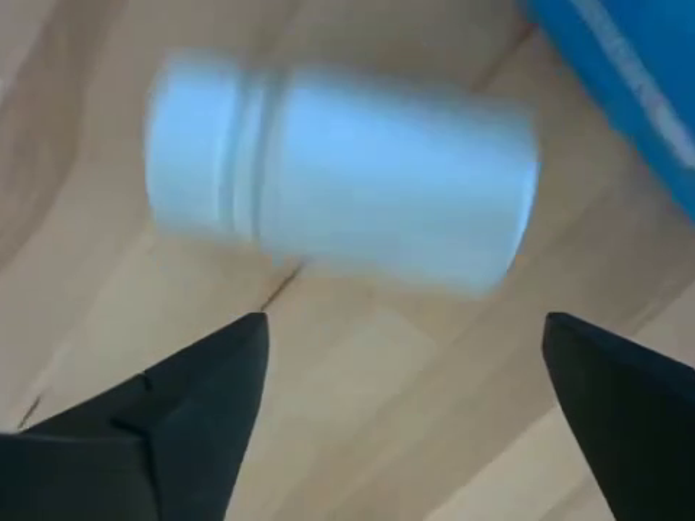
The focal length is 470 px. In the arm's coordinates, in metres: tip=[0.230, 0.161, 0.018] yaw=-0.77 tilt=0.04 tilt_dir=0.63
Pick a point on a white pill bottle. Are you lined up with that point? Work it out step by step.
White pill bottle: pixel (340, 183)
Where the gripper would land: (410, 295)
Offset right in the image ~ -0.016 m
Offset up in the image ~ 0.038 m
Image right, in the arm's axes = (cos(yaw), sin(yaw)) = (cos(-0.77), sin(-0.77)) = (0.718, -0.696)
Image up, in the arm's axes = (-sin(yaw), cos(yaw)) = (0.696, 0.718)
Move = offset right * image right + offset up * image up = -0.016 * (0.718, -0.696) + 0.038 * (0.696, 0.718) = (0.015, 0.038) m
New position = tip + move = (0.230, 0.161) + (0.015, 0.038) = (0.245, 0.199) m
Length of the move = sqrt(0.015**2 + 0.038**2) = 0.041 m
Lined up (within 0.02 m)? 0.041 >= 0.02, so no
